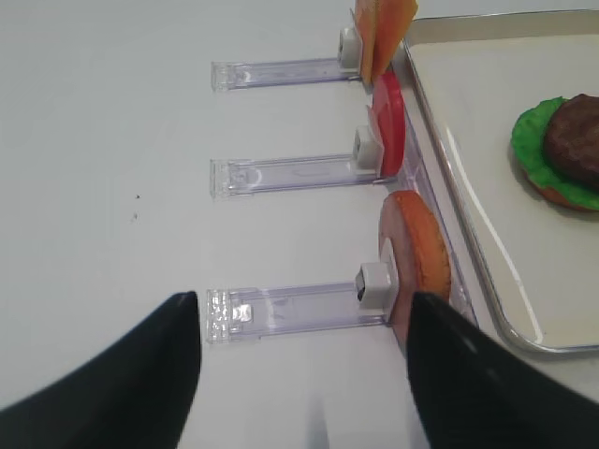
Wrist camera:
Report the point-to-point distance between the tomato slice at <389, 136> and point <29, 406>. Use mm. Leave out the unit. -> 319
Need the farther of the cheese at <384, 27> and the tomato slice at <389, 136> from the camera. -> cheese
Work out how far point <391, 215> is from the camera's viewpoint. Use mm. Leave out the unit. -> 293
Range to point <332, 414>, in mm? Leave out the unit. -> 294
How much further away from here is point <324, 318> than point <29, 406>, in mm? Leave out the unit. -> 262
What depth would a depth sensor at the camera report for point <469, 384>, in mm? Leave out the unit. -> 82
how far is it point <391, 215> to the cheese at <384, 27>
Use mm. Leave out the unit. -> 213
Which is nearest the camera out of point <320, 189> and point <381, 383>? -> point <381, 383>
